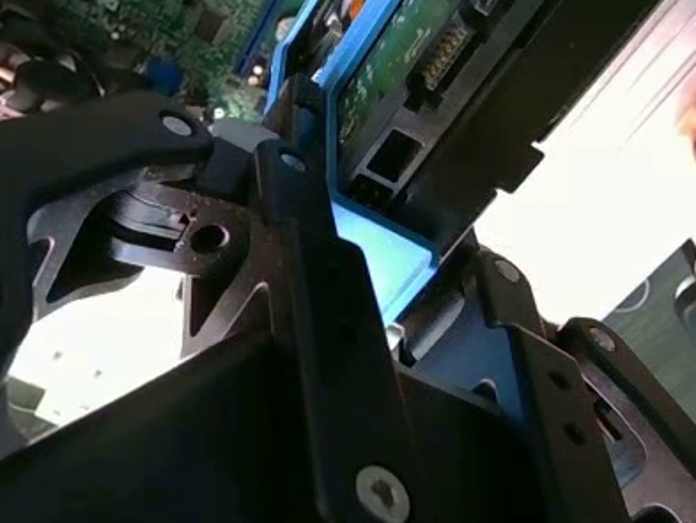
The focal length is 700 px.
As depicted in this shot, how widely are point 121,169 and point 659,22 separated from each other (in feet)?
1.443

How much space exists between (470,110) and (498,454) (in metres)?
0.058

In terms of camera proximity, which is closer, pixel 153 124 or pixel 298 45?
pixel 153 124

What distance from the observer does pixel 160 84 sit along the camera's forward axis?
0.431m

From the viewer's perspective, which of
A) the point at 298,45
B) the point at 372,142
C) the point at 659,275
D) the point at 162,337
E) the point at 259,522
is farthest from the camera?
the point at 659,275

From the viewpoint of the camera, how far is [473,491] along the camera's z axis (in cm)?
8.4

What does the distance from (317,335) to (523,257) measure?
0.492 meters

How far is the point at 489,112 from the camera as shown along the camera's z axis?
4.74 inches

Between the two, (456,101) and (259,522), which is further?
(456,101)

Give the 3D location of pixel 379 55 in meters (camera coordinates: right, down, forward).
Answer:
(0.007, -0.043, 0.143)

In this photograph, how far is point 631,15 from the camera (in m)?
0.108

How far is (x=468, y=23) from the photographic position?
11.5 cm

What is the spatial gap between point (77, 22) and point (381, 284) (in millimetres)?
374

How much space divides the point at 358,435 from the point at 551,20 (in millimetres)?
74

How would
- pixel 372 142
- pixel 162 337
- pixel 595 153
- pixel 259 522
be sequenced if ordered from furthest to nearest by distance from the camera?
pixel 162 337 > pixel 595 153 > pixel 372 142 > pixel 259 522

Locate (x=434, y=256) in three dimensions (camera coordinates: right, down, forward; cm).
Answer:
(1.6, -0.1, 13.4)

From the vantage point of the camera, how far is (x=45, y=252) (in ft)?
0.296

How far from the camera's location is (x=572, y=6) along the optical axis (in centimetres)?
10.8

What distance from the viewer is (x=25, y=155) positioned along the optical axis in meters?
0.085

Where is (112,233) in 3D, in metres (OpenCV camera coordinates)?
(-0.036, -0.004, 0.105)

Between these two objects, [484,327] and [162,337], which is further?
[162,337]

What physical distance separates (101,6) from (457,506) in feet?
1.386

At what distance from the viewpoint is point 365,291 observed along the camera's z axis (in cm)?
9.3
